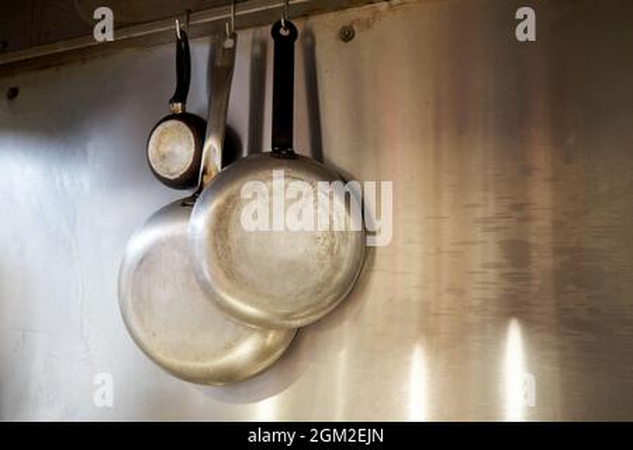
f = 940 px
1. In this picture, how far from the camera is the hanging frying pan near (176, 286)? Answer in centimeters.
approx. 135.0 cm
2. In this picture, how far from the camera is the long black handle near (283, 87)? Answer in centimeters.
approx. 129.6 cm
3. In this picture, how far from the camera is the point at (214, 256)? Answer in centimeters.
approx. 126.2 cm
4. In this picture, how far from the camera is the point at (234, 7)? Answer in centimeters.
approx. 137.8 cm
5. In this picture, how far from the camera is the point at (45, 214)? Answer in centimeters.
approx. 157.9 cm
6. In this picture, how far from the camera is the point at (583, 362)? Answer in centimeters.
approx. 117.9 cm
